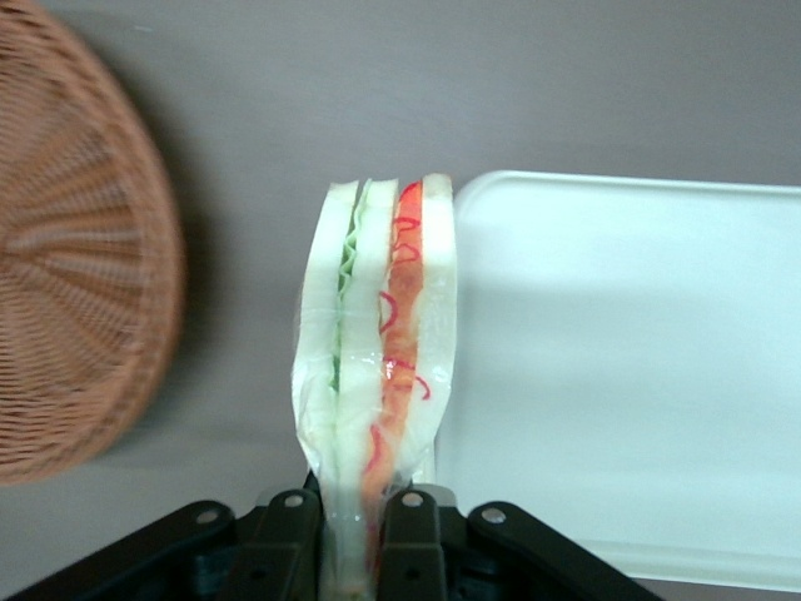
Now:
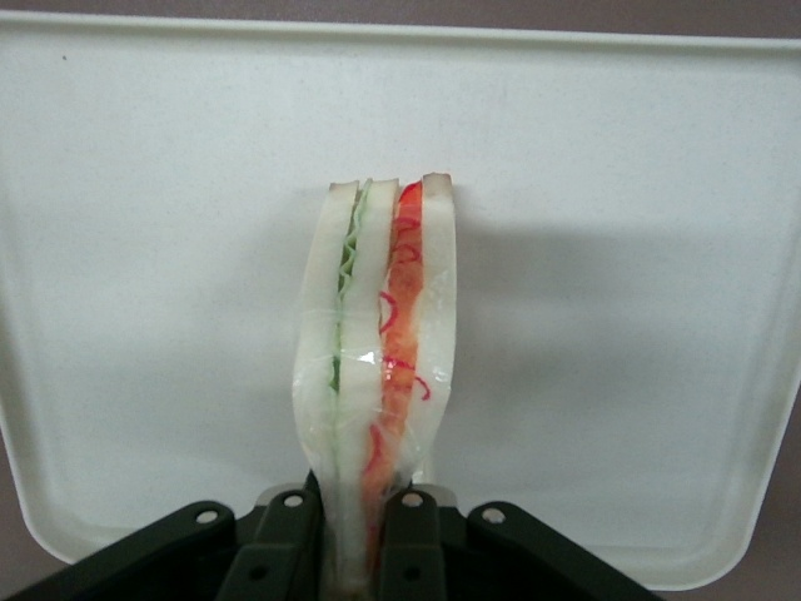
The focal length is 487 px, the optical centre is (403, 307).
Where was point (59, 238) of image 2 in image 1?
[504, 312]
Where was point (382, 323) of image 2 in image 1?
moved
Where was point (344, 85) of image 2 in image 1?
[733, 218]
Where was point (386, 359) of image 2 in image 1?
moved
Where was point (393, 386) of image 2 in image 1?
moved
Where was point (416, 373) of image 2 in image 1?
moved
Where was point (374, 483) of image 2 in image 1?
moved
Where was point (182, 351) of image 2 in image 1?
[573, 396]
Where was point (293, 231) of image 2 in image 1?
[676, 313]
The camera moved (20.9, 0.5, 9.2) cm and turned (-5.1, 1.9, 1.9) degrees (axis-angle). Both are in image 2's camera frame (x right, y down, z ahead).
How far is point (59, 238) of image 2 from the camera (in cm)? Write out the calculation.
Match in image 1: (504, 312)
Lens distortion: small
Without the rotation = (504, 312) rotated by (5.1, -1.9, -1.9) degrees = (487, 266)
Disparity in x = 487 − 59 = 428 px
Pixels from centre = 487 − 403 = 84 px
Depth = (focal length × move right − pixels from centre × move ahead) ÷ disparity = (487 × 20.9 − 84 × 9.2) ÷ 428 = (10178.3 − 772.8) ÷ 428 = 9405.5 ÷ 428 = 22.0 cm
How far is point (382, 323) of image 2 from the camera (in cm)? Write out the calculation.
Match in image 1: it moved, so can't triangulate
Estimated depth ≈ 13.5 cm
